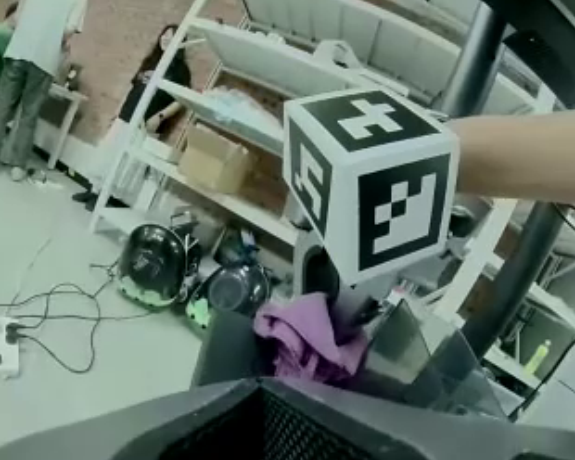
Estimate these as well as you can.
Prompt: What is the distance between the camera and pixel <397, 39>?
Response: approx. 1.427 meters

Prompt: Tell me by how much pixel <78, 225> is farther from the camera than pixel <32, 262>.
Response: approx. 0.566 meters

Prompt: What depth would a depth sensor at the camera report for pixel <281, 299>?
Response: approx. 1.631 meters

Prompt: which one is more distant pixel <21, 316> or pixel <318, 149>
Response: pixel <21, 316>

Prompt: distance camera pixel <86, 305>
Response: approx. 0.954 meters

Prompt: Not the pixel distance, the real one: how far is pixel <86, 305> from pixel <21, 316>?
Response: approx. 0.282 meters

